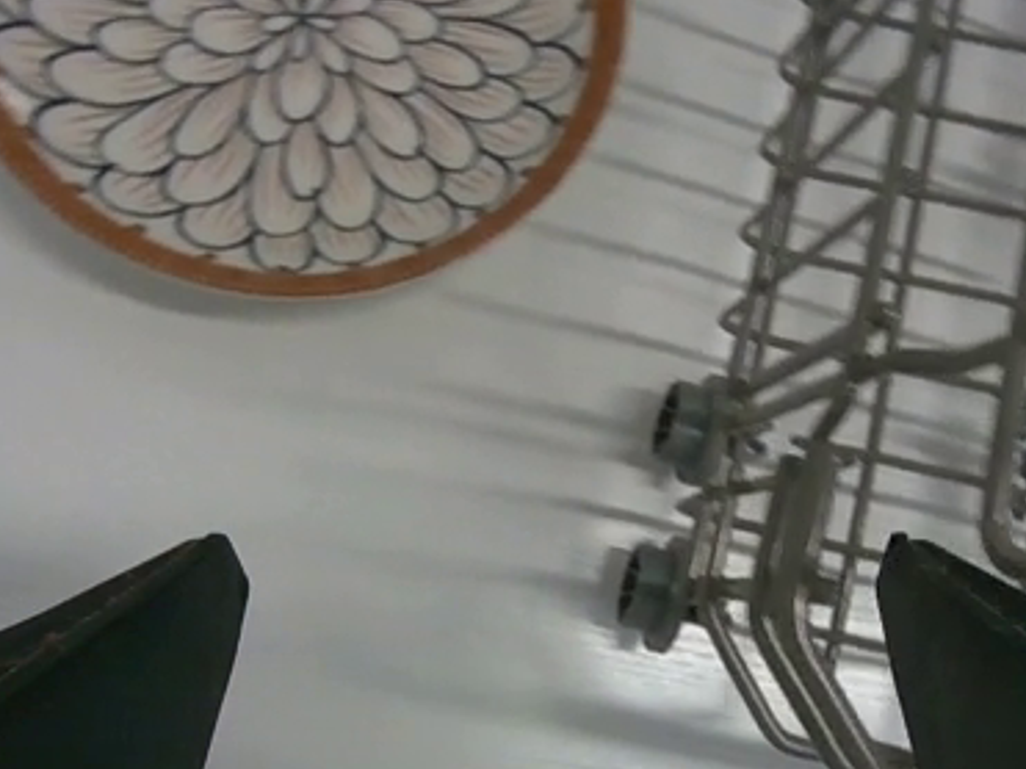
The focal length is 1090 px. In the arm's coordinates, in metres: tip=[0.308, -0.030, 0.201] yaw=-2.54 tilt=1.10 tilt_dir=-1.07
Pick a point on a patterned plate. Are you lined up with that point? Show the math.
Patterned plate: pixel (280, 23)
Where the gripper would land, going straight down: (447, 629)
Error right in the picture ~ -0.060 m
Error up in the picture ~ 0.192 m
Picture right, in the arm's axes = (cos(yaw), sin(yaw)) = (cos(-2.54), sin(-2.54)) = (-0.824, -0.566)
Picture up, in the arm's axes = (-sin(yaw), cos(yaw)) = (0.566, -0.824)
Move = error right * picture right + error up * picture up = -0.060 * (-0.824, -0.566) + 0.192 * (0.566, -0.824) = (0.158, -0.124) m
Goal = tip + move = (0.308, -0.030) + (0.158, -0.124) = (0.466, -0.154) m
Distance to move = sqrt(0.158**2 + (-0.124)**2) = 0.201 m
Lined up (within 0.02 m)? 0.201 >= 0.02, so no
